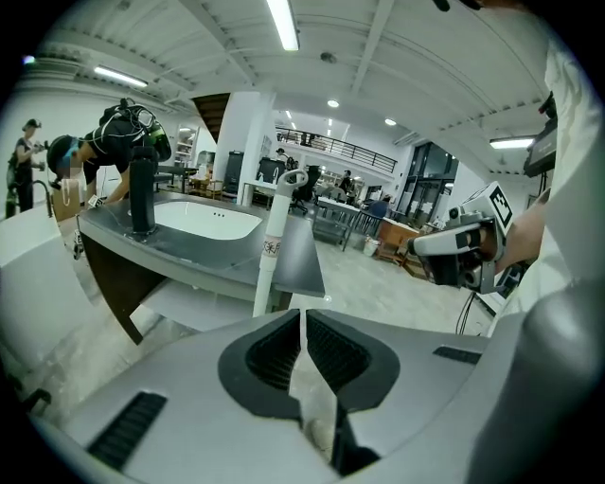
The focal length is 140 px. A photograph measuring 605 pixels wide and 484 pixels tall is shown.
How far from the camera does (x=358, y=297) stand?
1395 mm

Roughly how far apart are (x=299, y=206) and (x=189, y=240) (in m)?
3.073

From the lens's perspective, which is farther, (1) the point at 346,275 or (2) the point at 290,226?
(1) the point at 346,275

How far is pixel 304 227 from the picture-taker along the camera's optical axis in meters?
0.543

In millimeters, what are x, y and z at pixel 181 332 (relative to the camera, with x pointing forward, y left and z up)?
(623, 726, -548)

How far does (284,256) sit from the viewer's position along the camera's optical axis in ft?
1.003

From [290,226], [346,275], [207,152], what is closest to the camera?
[290,226]

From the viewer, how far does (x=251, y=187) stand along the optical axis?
245.8 centimetres

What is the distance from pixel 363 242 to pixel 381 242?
37.7cm

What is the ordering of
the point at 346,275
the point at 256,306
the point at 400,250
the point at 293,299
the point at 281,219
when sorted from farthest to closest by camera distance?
the point at 400,250 > the point at 346,275 > the point at 293,299 > the point at 256,306 > the point at 281,219

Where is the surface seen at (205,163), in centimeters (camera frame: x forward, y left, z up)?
(313.6, 259.6, 210.8)

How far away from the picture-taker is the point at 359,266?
2.074 m

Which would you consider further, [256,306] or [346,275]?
[346,275]

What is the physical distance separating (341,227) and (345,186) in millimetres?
2780

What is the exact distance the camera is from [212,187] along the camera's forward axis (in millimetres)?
2543

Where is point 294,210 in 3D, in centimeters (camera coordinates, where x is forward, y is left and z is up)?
(324.7, 17.5, 72.1)

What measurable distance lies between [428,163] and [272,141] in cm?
653.0

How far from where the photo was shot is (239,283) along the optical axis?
0.226 meters

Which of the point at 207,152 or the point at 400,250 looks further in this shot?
the point at 207,152

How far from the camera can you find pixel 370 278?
71.31 inches

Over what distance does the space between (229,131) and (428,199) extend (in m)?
6.830

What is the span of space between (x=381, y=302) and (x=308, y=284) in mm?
1559

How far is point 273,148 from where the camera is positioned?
4.561 m
